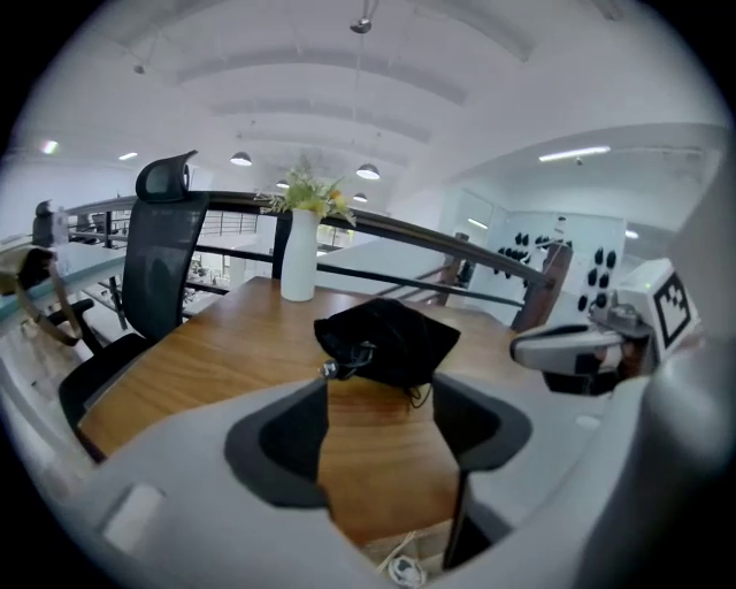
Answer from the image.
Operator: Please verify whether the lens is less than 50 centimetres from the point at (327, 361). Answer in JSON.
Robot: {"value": true}
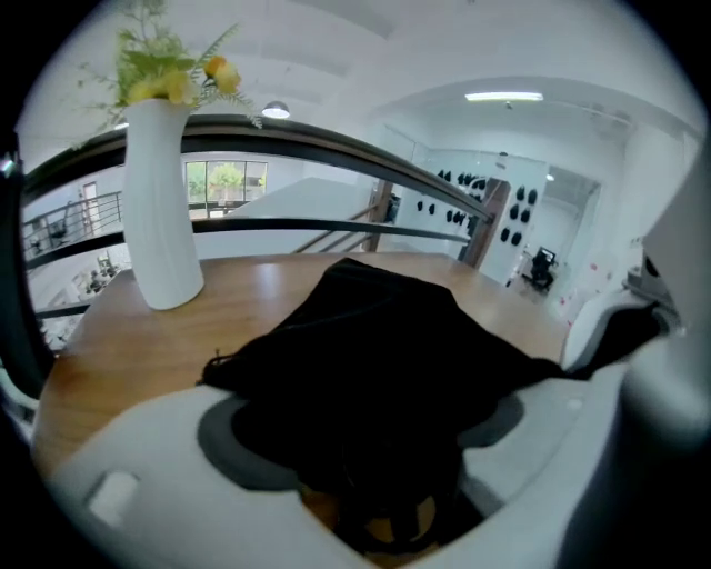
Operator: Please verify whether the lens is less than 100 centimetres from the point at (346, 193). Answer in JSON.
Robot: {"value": false}
